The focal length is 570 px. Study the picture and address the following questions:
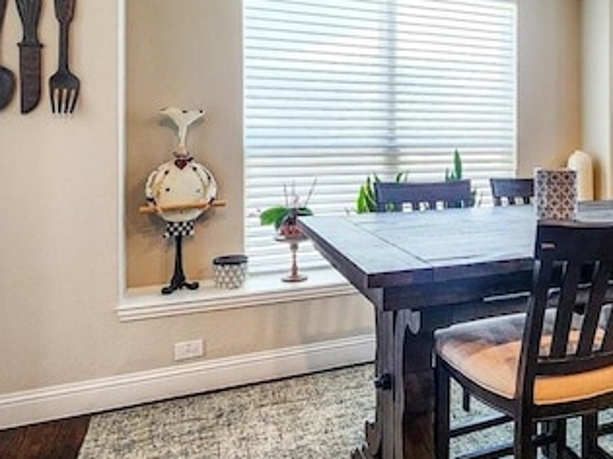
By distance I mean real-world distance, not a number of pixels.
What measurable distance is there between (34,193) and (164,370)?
1.03 m

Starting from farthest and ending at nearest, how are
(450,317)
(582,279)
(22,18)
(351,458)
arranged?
1. (22,18)
2. (351,458)
3. (450,317)
4. (582,279)

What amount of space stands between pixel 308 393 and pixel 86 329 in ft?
3.55

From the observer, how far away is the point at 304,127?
3.60 m

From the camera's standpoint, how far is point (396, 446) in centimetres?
174

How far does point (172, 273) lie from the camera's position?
11.3ft

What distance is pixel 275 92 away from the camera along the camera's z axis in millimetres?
3538

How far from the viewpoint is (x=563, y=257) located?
118 centimetres

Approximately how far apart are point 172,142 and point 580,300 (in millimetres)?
2432

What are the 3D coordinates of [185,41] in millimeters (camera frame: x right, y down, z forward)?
(-636, -1053, 3360)

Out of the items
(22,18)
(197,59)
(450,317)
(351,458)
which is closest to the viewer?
(450,317)

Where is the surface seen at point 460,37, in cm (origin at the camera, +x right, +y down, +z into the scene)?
(106, -133, 376)

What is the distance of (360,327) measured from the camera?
11.0 feet

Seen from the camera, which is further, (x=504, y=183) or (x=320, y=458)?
(x=504, y=183)

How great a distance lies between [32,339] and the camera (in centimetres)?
295

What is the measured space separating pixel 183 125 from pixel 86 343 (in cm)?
118

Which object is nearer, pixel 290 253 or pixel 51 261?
pixel 51 261

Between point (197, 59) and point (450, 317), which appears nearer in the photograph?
point (450, 317)

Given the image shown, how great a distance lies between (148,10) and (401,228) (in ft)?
6.78

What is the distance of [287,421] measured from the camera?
2.71 m

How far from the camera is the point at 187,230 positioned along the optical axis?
3.27 meters

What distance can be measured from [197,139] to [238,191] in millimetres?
372

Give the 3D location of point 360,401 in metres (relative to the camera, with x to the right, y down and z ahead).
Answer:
(0.29, 0.84, 2.84)
